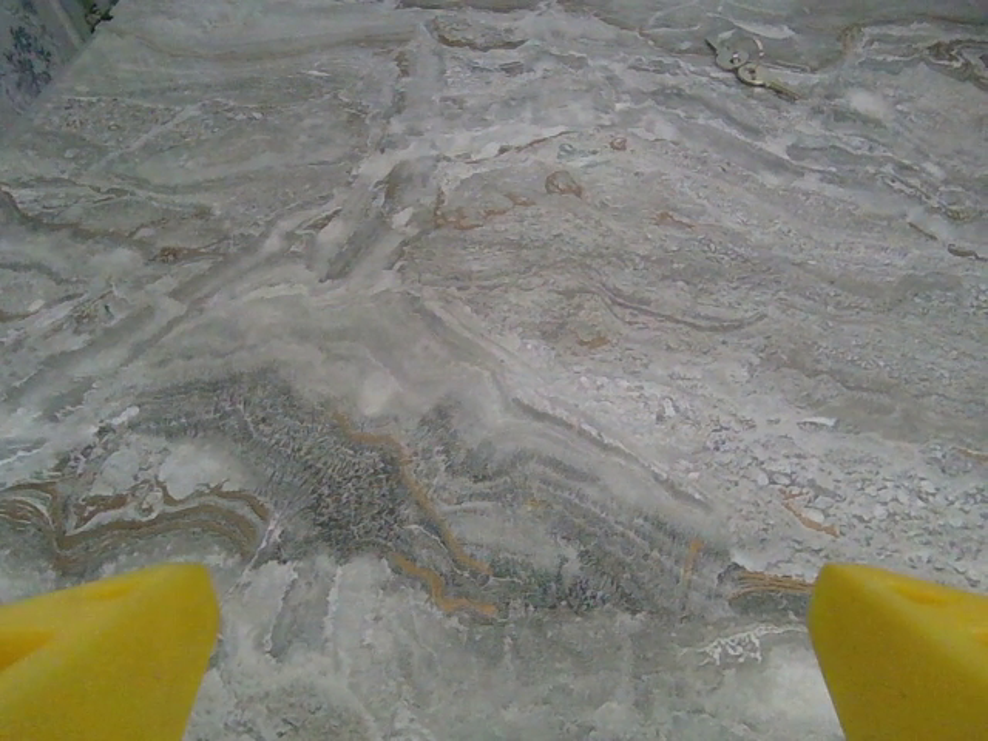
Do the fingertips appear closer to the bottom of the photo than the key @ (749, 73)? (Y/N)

Y

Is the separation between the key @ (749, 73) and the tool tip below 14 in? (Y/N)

Y

